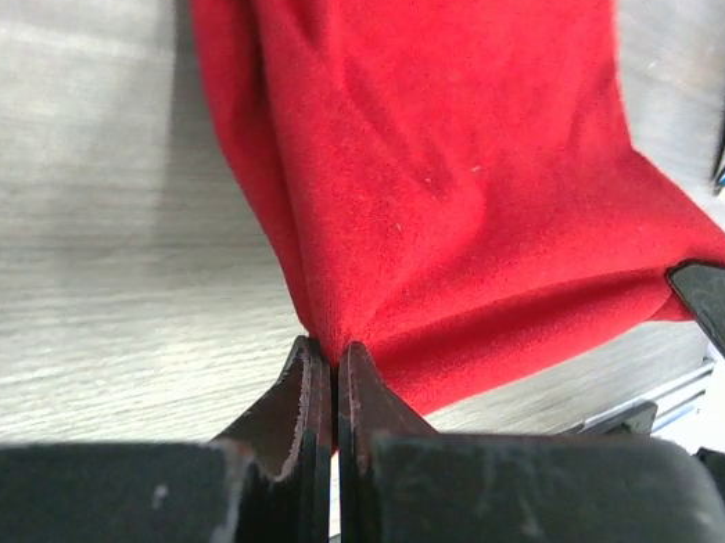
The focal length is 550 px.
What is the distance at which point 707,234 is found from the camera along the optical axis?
0.843 feet

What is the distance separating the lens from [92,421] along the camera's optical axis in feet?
0.599

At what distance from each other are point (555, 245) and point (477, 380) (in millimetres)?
72

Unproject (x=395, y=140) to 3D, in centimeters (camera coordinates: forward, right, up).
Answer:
(20.3, 1.2, 4.8)

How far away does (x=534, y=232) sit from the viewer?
0.739 ft

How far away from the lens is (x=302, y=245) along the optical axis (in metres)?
0.149

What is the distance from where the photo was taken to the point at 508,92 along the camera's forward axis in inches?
10.03

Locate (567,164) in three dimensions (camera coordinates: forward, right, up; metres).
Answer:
(0.269, 0.100, 0.052)

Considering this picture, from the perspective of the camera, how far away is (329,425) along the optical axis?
90 millimetres

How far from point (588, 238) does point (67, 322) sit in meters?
0.203

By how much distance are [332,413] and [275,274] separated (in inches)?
5.02

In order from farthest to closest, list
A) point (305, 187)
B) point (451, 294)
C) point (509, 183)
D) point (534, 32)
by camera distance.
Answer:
point (534, 32) > point (509, 183) > point (451, 294) > point (305, 187)

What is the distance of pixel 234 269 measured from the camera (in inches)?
8.04

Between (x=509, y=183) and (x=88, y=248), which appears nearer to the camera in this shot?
(x=88, y=248)

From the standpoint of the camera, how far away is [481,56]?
0.243m

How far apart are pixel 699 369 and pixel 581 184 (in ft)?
1.870

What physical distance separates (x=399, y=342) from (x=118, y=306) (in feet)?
0.309

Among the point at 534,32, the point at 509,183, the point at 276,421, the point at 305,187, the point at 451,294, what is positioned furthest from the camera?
the point at 534,32

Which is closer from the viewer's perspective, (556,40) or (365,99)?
(365,99)

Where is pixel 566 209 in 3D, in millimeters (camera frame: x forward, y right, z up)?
(243, 90, 27)

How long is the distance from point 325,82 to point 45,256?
0.331 feet

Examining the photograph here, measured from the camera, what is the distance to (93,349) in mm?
176

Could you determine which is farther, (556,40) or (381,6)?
(556,40)
